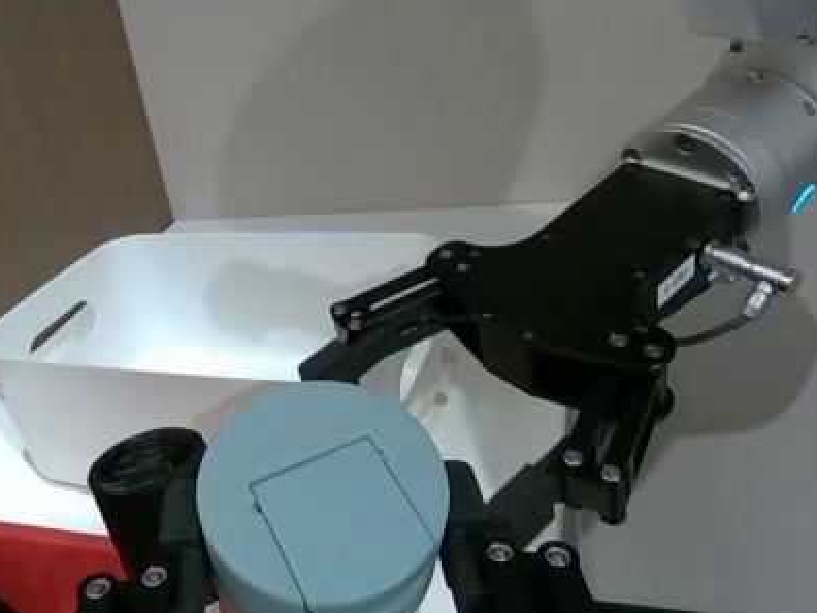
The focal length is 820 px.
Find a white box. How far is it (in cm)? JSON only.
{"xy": [164, 329], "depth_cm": 72.1}
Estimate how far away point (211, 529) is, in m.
0.159
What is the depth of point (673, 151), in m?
0.290
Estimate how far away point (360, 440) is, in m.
0.169
